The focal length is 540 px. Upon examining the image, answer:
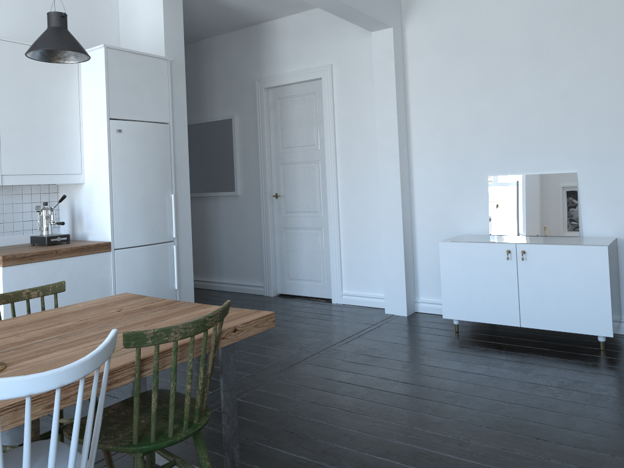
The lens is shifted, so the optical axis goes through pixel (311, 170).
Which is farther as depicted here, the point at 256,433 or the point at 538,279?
the point at 538,279

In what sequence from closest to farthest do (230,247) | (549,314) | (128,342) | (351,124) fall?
(128,342) < (549,314) < (351,124) < (230,247)

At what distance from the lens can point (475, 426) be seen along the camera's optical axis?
105 inches

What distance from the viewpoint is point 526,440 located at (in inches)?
98.6

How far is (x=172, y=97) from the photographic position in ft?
15.3

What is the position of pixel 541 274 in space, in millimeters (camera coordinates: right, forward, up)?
(1655, 3871, -754)

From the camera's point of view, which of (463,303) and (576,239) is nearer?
(463,303)

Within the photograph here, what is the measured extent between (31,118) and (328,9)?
7.94 ft

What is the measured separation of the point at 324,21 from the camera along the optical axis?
562 cm

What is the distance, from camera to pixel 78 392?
1.41m

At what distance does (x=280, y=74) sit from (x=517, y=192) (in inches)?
111

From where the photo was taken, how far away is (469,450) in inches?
96.3

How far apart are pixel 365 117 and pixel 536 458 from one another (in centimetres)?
352

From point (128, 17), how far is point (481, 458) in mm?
4428

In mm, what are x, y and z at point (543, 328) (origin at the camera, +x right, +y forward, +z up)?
(1669, 3862, -1142)

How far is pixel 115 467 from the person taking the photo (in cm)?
243

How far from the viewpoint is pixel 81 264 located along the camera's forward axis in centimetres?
384

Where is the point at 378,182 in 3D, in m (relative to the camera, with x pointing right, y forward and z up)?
(0.65, 5.27, -0.12)

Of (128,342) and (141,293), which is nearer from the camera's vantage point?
(128,342)

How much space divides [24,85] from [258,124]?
2681 millimetres

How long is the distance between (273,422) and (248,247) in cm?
350

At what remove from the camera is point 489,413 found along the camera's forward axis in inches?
111

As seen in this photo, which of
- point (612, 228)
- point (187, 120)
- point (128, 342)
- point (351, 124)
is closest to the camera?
point (128, 342)
